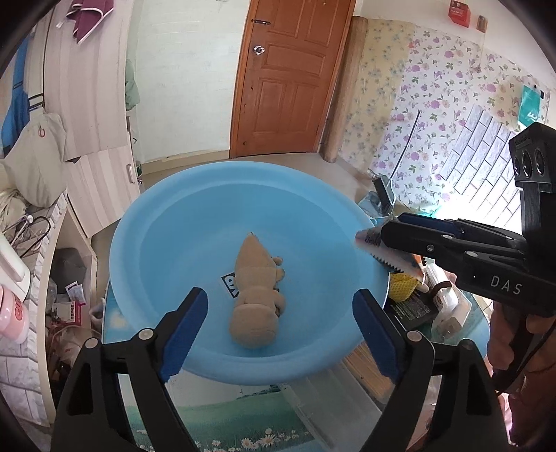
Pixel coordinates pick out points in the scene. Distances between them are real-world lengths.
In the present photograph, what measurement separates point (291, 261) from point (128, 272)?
18.3 centimetres

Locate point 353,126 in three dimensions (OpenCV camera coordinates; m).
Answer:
(0.630, -0.904, 1.571)

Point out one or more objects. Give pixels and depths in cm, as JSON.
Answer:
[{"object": "tan plush toy", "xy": [255, 296], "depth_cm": 17.4}]

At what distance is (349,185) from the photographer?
1.582 metres

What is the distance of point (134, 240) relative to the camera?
0.161 meters

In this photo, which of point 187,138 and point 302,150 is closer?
point 187,138

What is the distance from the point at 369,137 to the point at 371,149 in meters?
0.101

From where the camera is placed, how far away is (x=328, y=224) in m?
0.247

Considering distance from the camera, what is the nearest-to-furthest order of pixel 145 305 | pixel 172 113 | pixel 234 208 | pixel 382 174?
pixel 145 305 → pixel 234 208 → pixel 172 113 → pixel 382 174

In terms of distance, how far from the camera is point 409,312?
0.683 feet

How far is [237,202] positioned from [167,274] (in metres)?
0.129

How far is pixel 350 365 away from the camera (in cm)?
16.5

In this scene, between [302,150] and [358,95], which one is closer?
[358,95]

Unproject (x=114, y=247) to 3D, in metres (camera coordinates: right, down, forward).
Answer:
(-0.132, 0.011, 0.133)

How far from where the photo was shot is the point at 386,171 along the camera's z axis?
1431 millimetres

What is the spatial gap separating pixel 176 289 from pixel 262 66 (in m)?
1.525

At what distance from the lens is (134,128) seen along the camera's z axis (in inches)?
39.45

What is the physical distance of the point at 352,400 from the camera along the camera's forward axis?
133 millimetres
